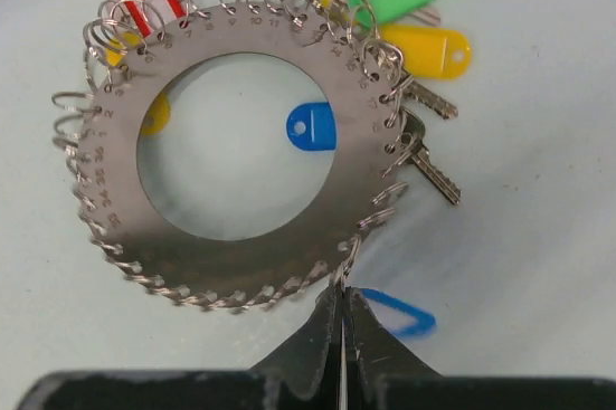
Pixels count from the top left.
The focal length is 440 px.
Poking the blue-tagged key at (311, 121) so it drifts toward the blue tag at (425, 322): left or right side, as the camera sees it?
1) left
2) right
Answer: 1) left
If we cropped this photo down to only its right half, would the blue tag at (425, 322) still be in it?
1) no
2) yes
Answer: 2) yes
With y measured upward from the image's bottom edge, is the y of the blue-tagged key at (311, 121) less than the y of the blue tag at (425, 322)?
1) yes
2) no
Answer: 2) no
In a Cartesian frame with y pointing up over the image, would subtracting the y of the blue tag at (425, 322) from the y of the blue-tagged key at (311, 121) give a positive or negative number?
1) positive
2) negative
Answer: 1) positive
